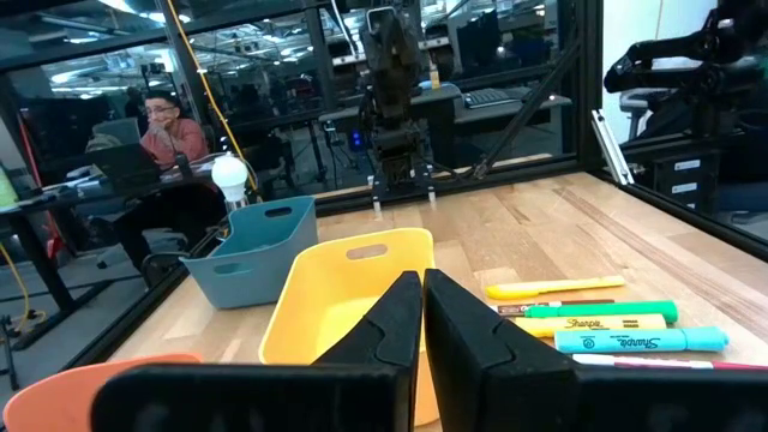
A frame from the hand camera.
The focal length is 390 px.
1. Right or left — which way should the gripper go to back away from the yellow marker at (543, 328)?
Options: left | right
left
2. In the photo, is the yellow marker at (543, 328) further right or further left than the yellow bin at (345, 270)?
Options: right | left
right
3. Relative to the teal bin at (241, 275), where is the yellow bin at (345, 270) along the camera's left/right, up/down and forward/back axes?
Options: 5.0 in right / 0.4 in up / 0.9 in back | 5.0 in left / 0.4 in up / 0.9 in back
5.0 in right / 0.4 in up / 0.9 in back
